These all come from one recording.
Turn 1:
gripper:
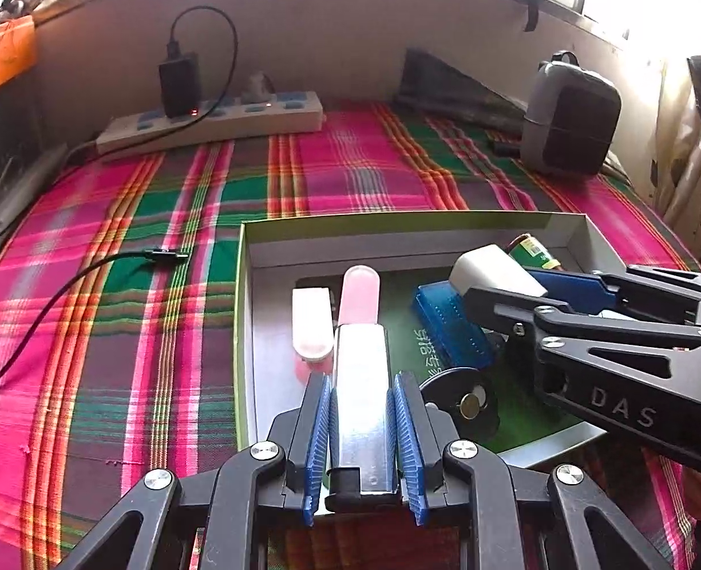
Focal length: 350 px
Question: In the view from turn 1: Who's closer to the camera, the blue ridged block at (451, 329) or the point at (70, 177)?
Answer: The blue ridged block at (451, 329).

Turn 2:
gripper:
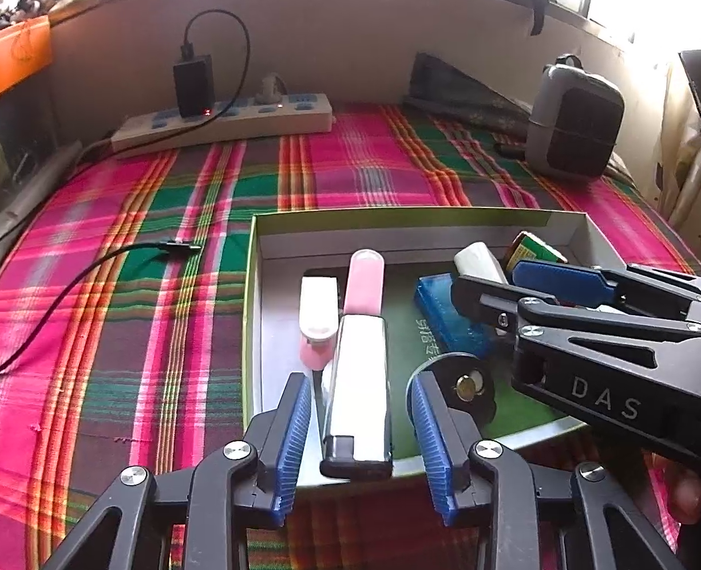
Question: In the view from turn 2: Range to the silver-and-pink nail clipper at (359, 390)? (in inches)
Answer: Approximately 4.8 in.

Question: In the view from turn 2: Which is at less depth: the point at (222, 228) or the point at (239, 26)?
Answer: The point at (222, 228).

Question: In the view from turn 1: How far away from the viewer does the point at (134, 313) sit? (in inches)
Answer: Approximately 7.0 in.

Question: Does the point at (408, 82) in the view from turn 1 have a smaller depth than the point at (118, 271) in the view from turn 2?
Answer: No.

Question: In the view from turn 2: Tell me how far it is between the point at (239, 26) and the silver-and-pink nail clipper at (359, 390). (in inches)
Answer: Approximately 17.6 in.

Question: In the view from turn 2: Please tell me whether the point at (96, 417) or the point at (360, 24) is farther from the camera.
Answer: The point at (360, 24).

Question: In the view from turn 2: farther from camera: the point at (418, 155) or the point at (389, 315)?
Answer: The point at (418, 155).

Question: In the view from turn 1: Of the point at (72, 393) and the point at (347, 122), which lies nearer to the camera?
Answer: The point at (72, 393).

